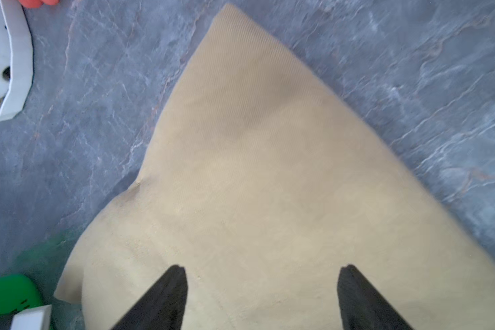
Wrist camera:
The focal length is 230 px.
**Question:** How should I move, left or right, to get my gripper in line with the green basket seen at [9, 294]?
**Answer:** Left, that's it.

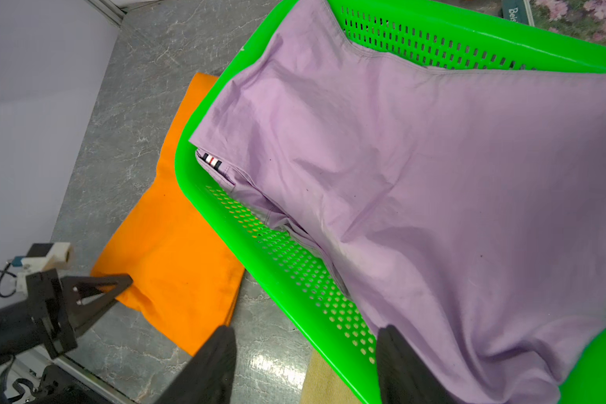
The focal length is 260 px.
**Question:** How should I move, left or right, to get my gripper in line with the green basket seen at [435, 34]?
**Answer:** Right, that's it.

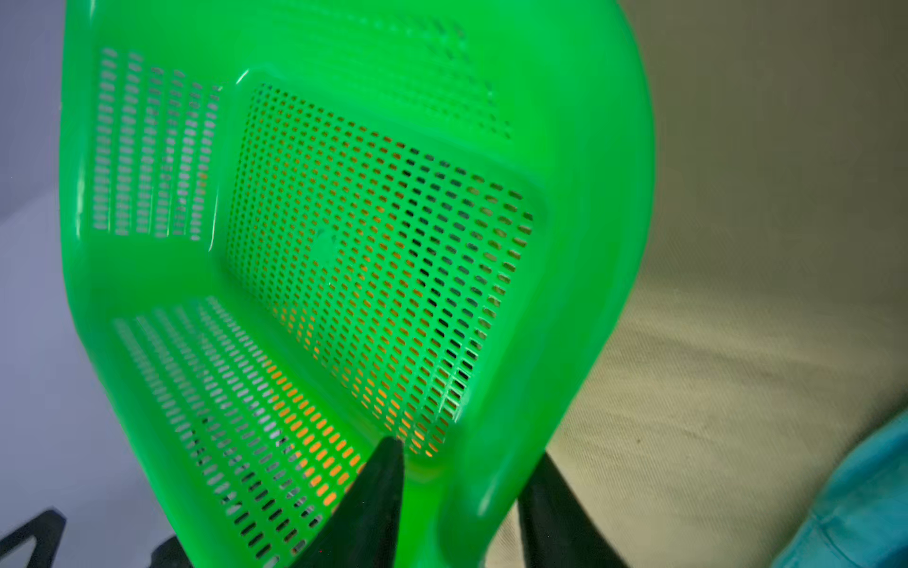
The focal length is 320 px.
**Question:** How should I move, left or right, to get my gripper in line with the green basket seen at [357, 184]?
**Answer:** Left, that's it.

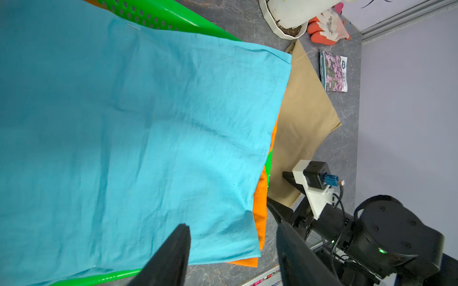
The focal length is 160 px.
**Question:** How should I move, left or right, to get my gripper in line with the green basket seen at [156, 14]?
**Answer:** Left, that's it.

